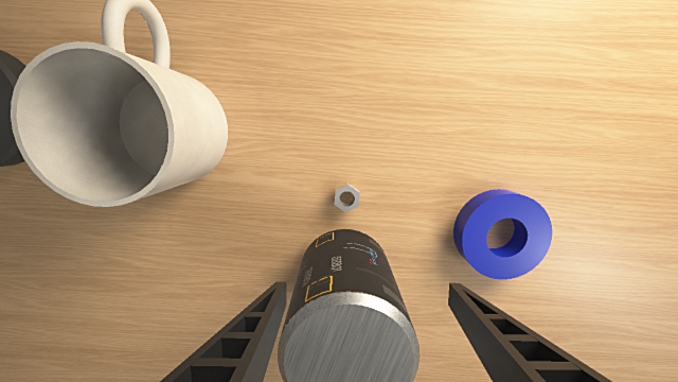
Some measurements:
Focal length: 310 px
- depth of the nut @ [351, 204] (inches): 9.7
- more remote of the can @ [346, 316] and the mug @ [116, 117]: mug
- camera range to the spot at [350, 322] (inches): 6.0
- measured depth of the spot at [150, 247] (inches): 10.3
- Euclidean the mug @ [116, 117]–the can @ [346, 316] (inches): 8.8
